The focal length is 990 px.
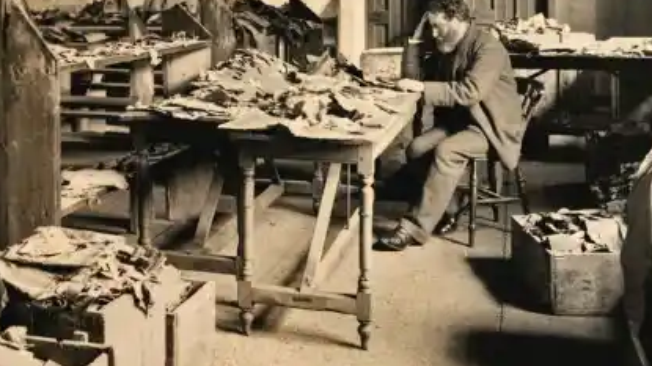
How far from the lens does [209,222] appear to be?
545 centimetres

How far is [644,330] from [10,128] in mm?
2520

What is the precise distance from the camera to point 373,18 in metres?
12.2

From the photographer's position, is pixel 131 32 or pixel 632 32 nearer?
pixel 131 32

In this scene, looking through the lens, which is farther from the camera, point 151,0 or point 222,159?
point 151,0

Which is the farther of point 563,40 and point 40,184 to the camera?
point 563,40

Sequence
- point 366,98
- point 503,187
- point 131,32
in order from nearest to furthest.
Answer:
point 366,98, point 131,32, point 503,187

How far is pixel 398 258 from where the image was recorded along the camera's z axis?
18.1ft

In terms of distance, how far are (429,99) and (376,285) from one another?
50.2 inches

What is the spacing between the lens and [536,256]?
479cm

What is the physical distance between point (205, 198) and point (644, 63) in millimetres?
3611

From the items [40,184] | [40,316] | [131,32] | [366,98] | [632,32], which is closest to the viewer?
[40,316]

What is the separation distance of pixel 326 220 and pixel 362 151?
1.70 ft

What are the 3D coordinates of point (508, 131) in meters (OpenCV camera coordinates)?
(1.05, -0.31, 5.89)

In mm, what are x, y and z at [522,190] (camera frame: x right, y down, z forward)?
(1154, 41, 6039)

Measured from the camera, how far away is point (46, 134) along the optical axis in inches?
157

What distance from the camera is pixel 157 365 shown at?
11.2 feet

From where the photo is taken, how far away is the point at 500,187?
7.10 m

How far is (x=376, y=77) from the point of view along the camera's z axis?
6.00 meters

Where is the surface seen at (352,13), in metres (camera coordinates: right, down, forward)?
(0.32, -2.07, 12.12)

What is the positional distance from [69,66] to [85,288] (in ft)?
4.71

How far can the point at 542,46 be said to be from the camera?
26.2ft

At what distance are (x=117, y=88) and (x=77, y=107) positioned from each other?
57 cm
